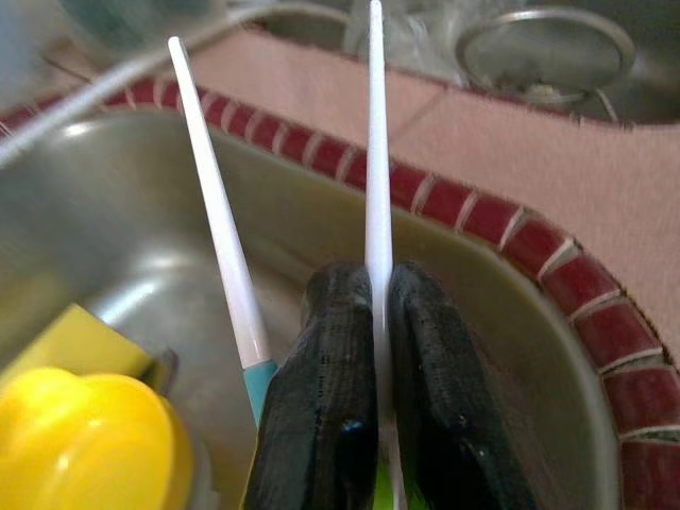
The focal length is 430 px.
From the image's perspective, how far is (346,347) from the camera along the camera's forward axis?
6.4 cm

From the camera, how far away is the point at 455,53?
0.46 meters

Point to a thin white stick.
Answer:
(377, 201)

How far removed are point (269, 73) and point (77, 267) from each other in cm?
18.5

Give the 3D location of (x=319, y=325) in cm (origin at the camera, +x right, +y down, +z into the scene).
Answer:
(-0.4, 1.2, 6.9)

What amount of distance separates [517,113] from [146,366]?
0.932 feet

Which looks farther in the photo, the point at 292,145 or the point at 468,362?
the point at 292,145

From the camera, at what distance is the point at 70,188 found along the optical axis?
0.858 feet

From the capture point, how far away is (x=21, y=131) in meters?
0.24

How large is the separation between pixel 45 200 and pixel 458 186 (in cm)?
24.2

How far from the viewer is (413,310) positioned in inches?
2.87

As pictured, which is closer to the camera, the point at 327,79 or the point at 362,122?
the point at 362,122

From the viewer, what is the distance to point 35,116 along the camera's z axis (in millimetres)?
244

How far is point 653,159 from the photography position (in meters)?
0.17

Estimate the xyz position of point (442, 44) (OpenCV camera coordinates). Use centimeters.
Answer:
(10.7, -22.7, 46.4)

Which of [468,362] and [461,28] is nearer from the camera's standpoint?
[468,362]

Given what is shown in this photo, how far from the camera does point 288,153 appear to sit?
0.21 m
